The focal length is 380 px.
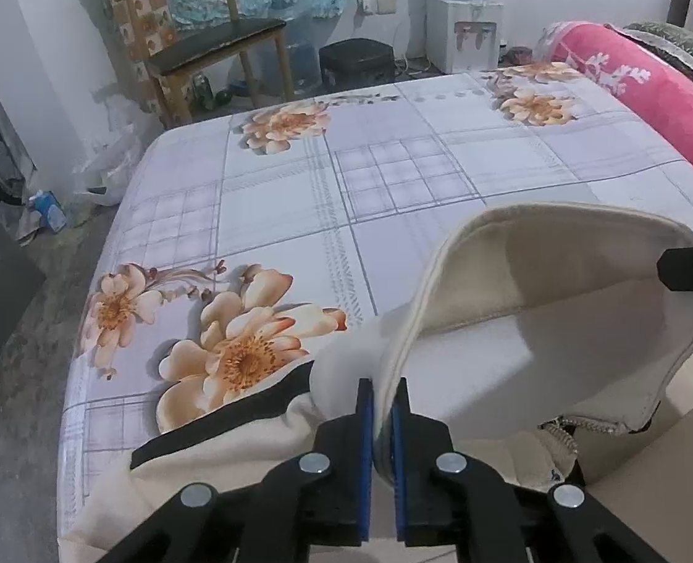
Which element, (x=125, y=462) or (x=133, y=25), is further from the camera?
(x=133, y=25)

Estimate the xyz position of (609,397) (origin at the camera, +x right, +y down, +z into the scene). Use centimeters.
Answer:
(12.5, 5.5, 14.4)

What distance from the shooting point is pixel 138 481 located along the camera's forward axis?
0.143 m

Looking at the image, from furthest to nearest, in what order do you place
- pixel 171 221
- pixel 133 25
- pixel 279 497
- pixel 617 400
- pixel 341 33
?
pixel 341 33 > pixel 133 25 > pixel 171 221 > pixel 617 400 > pixel 279 497

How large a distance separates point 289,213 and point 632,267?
0.229 metres

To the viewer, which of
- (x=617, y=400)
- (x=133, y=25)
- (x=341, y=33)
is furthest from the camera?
(x=341, y=33)

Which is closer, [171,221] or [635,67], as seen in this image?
[171,221]

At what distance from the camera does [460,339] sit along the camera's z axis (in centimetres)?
16.7

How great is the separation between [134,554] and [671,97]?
1.943 ft

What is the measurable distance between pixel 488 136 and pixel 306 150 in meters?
0.169

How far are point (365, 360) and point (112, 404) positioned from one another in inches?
6.81

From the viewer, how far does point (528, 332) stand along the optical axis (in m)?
0.163

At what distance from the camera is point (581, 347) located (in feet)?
0.503

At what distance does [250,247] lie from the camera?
0.265m

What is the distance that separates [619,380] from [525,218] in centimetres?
9.3

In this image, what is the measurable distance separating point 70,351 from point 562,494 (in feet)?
3.673

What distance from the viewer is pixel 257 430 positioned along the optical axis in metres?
0.158

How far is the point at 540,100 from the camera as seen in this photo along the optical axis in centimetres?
35.6

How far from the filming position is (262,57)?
1.288m

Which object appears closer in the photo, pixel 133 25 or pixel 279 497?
pixel 279 497

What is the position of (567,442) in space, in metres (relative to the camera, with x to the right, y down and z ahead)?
(0.098, 0.072, 0.139)

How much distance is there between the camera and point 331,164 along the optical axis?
31.6 cm

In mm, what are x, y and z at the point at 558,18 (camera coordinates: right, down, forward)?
(989, -1315, 1309)
